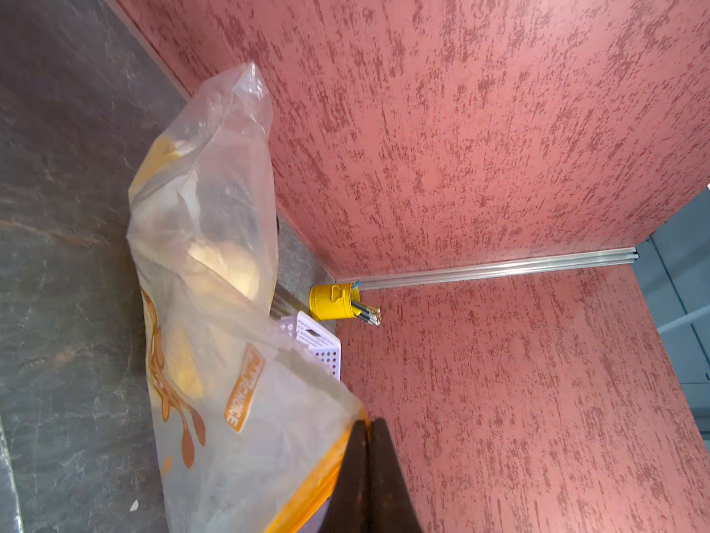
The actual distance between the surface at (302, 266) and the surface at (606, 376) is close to 87.5 cm.
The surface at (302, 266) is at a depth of 78.7 cm.
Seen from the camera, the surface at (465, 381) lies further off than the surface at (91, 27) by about 54.9 cm.
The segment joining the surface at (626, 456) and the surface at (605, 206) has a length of 58.6 cm.
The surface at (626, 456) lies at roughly 71.5 cm from the camera.
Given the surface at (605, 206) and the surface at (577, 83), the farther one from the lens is the surface at (605, 206).
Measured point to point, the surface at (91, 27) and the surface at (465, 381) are 99.6 cm apart.
